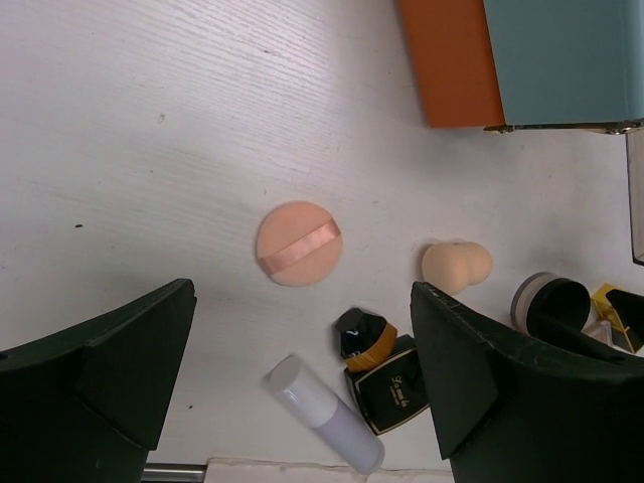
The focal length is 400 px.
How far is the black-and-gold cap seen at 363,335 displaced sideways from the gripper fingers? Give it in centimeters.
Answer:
4 centimeters to the right
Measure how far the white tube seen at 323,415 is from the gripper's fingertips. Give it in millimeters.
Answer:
approx. 173 millimeters
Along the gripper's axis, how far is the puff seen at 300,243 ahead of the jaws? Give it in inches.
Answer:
approx. 3 inches
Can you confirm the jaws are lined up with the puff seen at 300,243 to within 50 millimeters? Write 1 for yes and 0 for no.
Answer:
0
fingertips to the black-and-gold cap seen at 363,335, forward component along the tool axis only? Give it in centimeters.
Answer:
approx. 5 centimeters
